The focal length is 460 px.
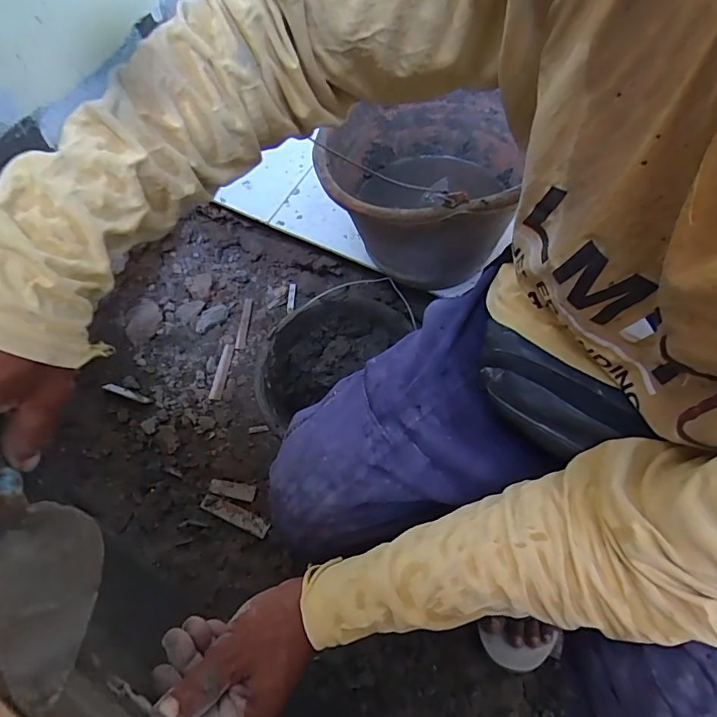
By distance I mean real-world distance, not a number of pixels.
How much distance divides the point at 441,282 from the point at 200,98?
457mm

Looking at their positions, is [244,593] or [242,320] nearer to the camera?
[244,593]

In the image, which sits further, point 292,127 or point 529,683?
point 529,683

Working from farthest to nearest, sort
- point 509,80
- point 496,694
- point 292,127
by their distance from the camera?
1. point 496,694
2. point 292,127
3. point 509,80

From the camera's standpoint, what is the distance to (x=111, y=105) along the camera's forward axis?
0.808ft

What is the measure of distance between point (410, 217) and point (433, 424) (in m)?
0.22

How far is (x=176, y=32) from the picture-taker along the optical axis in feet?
0.85

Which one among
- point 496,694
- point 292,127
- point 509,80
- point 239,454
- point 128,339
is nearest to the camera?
point 509,80

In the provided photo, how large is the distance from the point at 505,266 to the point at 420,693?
0.55 meters

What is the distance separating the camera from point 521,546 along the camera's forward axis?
12.84 inches

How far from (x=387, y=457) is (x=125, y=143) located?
1.015 ft

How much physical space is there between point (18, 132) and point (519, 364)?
2.210 ft

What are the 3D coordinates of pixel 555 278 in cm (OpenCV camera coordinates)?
(13.6, -5.5, 31.9)

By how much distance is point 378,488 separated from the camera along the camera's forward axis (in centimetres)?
41.5

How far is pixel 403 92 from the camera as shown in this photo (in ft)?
0.97

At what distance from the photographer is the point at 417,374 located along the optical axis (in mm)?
444

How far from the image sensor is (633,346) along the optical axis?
12.44 inches

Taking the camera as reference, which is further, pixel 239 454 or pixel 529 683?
pixel 239 454

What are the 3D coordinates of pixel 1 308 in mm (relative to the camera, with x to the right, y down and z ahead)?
(-171, -24, 221)

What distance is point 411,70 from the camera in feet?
0.89

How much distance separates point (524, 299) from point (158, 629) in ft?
2.07

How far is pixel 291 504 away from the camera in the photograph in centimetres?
43.1

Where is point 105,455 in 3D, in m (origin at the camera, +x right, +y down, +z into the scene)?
(-0.415, 0.160, 0.758)
